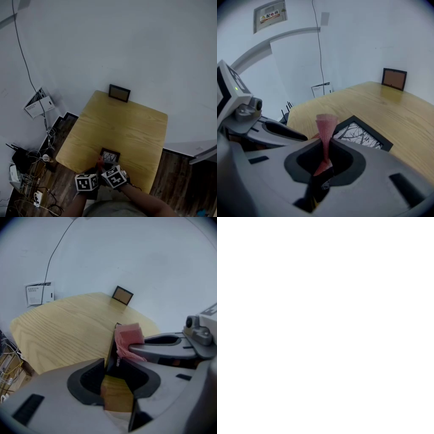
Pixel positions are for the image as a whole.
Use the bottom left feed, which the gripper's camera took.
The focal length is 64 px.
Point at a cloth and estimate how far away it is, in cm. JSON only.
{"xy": [128, 337], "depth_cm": 11.0}
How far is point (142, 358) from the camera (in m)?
0.09
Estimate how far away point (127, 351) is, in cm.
10.7
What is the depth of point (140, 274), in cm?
39.5
